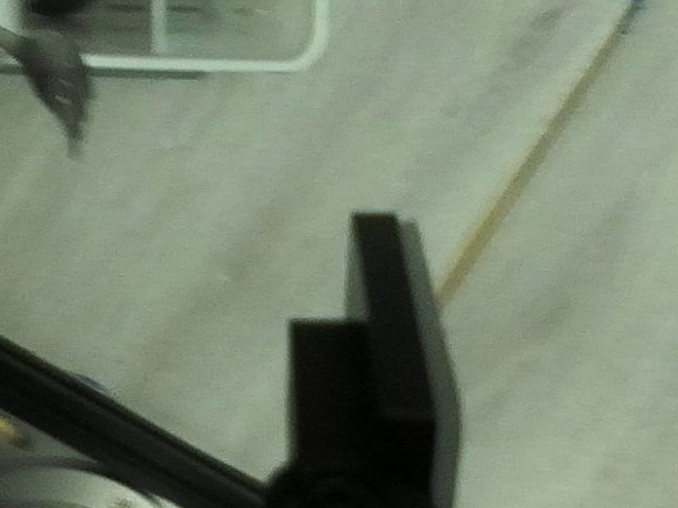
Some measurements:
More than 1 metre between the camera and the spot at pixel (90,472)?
nope
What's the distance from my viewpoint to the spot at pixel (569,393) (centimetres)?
55.4 centimetres
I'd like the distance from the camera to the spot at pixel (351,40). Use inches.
19.8 inches
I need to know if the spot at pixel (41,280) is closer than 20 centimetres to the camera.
nope
